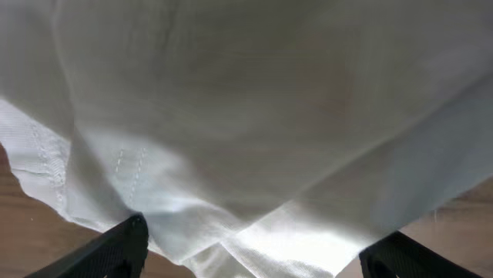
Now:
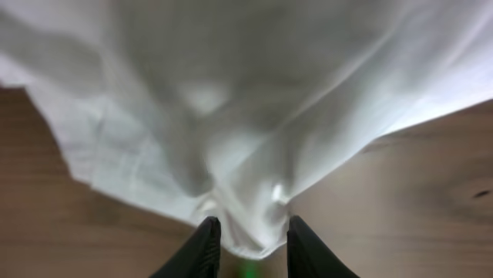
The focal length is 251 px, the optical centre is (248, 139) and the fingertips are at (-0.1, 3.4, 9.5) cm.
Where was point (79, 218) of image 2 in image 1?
[53, 249]
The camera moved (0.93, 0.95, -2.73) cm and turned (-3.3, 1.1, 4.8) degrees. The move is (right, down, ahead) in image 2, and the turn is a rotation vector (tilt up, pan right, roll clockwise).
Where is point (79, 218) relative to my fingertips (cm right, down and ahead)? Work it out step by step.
Same point in image 1: (53, 249)
Lens distortion: small
Without the rotation = (53, 249) rotated by (3.3, -1.1, -4.8) degrees = (59, 249)
Parallax in y = 249 − 218 = 31 px
Pixels from centre = 249 − 139 = 110 px
Depth = (focal length × move down − pixels from centre × move ahead) / parallax = (251 × 0.95 − 110 × (-2.73)) / 31 = (238.45 − (-300.3)) / 31 = 538.75 / 31 = 17.4 cm
Right of the camera ≈ -11.9 cm
Down from the camera ≈ 5.5 cm
From the fingertips = (right, down, depth) − fingertips = (-11.9, 5.5, 17.4) − (-0.1, 3.4, 9.5) = (-11.8, 2.1, 7.9) cm
Between the fingers? no
